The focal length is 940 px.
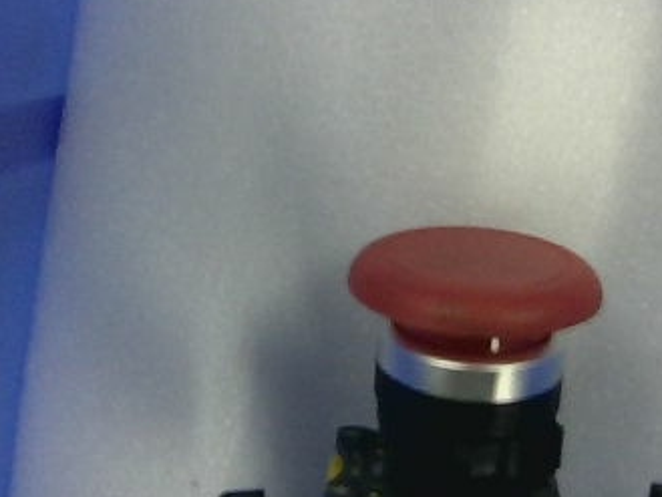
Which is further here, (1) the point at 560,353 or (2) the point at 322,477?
(2) the point at 322,477

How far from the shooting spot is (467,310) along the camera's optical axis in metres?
0.134

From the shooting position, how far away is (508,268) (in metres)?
0.145

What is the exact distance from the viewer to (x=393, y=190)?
165 millimetres

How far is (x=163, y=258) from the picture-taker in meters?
0.172

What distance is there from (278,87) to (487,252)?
4.6 centimetres

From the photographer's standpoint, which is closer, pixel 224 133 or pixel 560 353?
pixel 560 353

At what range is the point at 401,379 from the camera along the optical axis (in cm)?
14.2

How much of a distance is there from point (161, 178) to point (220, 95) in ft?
0.060

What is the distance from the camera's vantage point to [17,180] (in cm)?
15.4

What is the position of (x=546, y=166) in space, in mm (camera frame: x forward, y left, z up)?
(161, -37, 14)

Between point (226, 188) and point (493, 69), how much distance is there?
5.2 centimetres

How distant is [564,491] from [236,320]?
0.068 metres

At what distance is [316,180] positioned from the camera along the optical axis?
0.544 feet

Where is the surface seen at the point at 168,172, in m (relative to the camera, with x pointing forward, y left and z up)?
(0.168, 0.029, 0.014)

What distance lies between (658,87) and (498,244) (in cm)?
3.9

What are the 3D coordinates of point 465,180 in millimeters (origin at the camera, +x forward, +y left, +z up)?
(163, -24, 12)

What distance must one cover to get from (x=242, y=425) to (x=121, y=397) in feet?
0.076

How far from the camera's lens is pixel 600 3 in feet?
0.504

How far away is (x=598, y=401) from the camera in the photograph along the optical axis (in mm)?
169

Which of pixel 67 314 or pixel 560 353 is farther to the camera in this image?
pixel 67 314
